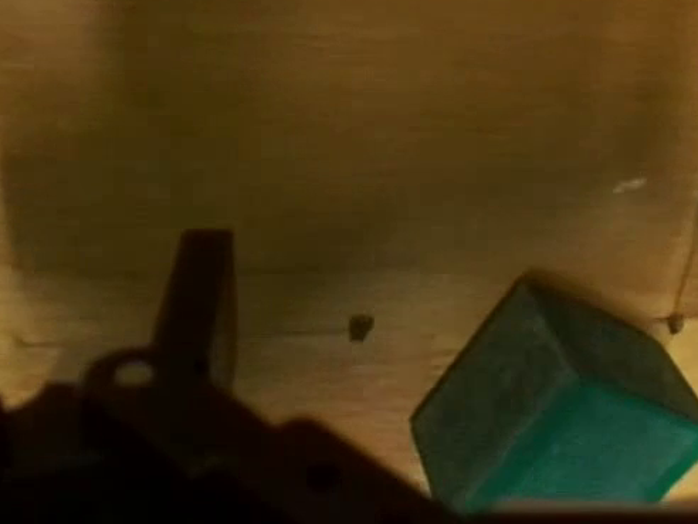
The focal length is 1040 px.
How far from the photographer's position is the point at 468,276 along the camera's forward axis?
0.627 ft

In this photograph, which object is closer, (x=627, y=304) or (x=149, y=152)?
(x=149, y=152)

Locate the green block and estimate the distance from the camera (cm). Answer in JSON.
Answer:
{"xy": [585, 416], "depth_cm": 17.3}

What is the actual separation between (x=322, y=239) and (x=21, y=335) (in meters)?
0.055

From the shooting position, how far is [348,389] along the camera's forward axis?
0.656 ft

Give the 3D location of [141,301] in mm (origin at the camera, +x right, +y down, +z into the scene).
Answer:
(-36, 7, 182)

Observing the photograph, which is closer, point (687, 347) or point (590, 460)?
point (590, 460)

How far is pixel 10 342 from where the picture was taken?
18.2 cm

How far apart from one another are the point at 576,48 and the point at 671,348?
2.73 inches

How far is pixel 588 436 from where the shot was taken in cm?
17.6

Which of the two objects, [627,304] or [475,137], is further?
[627,304]

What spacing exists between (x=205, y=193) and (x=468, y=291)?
5.3 cm

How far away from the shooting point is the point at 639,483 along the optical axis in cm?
18.3

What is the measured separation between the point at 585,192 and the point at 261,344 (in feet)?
0.212

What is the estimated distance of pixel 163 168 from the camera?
170 millimetres

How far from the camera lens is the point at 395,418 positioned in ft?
0.676

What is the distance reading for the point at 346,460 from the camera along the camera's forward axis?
3.67 inches

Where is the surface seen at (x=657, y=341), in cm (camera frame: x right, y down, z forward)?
(5.9, 1.5, 20.2)
